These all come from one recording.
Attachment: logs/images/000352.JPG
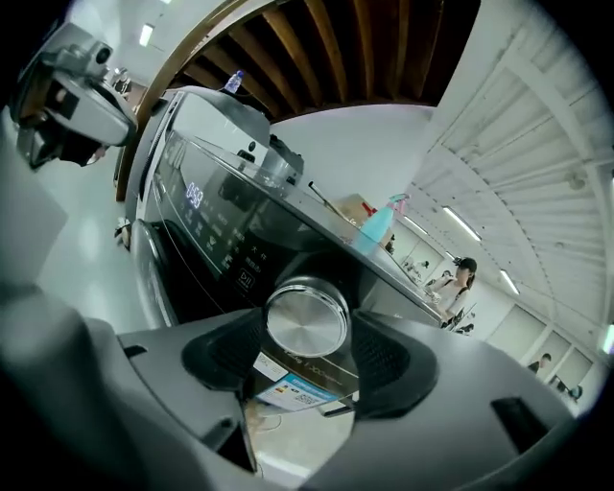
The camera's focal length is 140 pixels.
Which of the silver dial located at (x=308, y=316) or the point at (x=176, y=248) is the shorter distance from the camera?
Going with the silver dial located at (x=308, y=316).
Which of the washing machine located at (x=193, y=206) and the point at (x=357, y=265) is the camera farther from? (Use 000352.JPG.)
That would be the washing machine located at (x=193, y=206).
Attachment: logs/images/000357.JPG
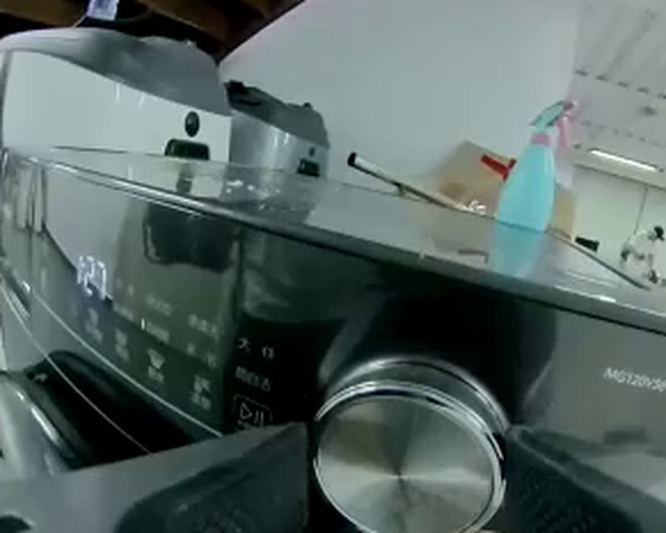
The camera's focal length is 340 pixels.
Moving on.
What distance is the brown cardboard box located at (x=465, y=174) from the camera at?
Somewhere near 51.5 in.
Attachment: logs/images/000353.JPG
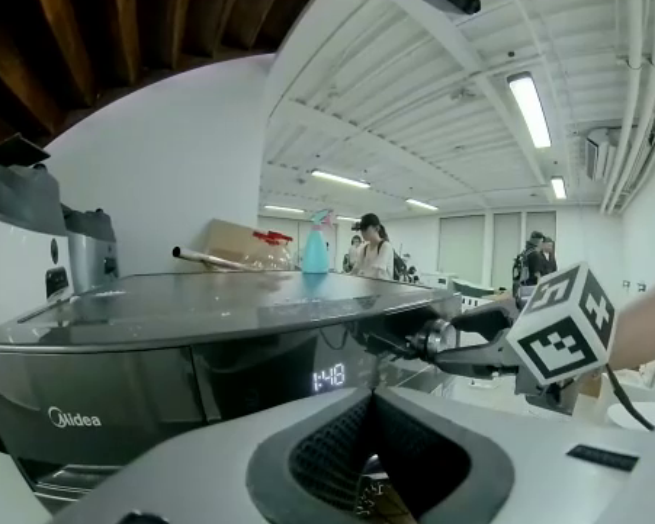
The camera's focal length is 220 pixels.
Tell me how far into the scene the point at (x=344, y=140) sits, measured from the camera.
Roughly 108.8 in from the viewpoint.
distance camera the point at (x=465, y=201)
156.4 in.
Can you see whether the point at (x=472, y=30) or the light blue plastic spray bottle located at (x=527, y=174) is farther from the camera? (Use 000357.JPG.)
The point at (x=472, y=30).
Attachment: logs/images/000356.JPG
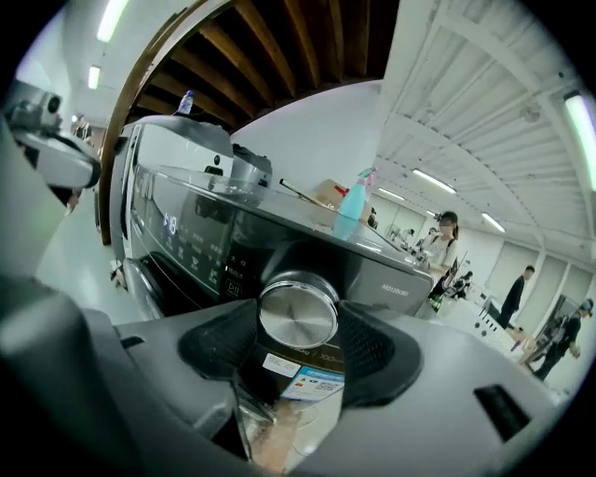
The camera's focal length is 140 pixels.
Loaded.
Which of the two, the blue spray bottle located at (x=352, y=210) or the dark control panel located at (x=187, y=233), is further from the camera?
That would be the blue spray bottle.
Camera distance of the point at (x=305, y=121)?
Roughly 53.0 in.
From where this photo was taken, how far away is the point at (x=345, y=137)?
Estimated at 53.3 in.
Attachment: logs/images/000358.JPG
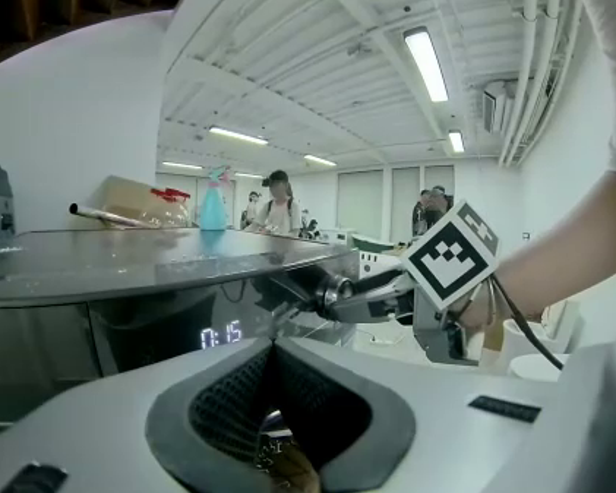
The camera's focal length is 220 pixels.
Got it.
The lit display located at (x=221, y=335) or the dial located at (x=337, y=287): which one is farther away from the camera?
The dial sits farther back.
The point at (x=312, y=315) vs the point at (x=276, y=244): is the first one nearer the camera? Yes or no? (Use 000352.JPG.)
Yes
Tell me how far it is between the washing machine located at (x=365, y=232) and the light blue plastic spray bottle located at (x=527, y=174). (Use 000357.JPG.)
16.9 in or so.
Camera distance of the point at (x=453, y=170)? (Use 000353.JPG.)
Roughly 133.7 in.
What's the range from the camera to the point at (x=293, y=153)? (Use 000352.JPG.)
Estimated at 45.1 in.
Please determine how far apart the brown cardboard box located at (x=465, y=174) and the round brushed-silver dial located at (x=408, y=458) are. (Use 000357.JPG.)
My estimate is 54.7 in.
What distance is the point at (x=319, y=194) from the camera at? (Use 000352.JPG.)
It's about 32.7 in away.
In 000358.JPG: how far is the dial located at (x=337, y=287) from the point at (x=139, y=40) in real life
Approximately 82.2 in.
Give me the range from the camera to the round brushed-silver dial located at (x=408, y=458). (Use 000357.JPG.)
About 3.7 in from the camera.
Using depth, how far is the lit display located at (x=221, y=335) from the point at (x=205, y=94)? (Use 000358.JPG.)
~134.8 in
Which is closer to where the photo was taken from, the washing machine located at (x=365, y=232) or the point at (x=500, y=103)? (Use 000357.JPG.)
The washing machine located at (x=365, y=232) sits closer.
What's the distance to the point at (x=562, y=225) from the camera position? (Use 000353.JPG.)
Somewhere near 112.8 in.
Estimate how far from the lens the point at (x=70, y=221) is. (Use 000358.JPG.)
It's 34.1 in away.
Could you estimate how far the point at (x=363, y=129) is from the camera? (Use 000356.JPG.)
51.5 in.
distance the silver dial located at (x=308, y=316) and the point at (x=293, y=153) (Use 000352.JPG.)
approx 52.5 in
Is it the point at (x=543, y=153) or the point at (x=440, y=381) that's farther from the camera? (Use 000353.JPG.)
The point at (x=543, y=153) sits farther back.
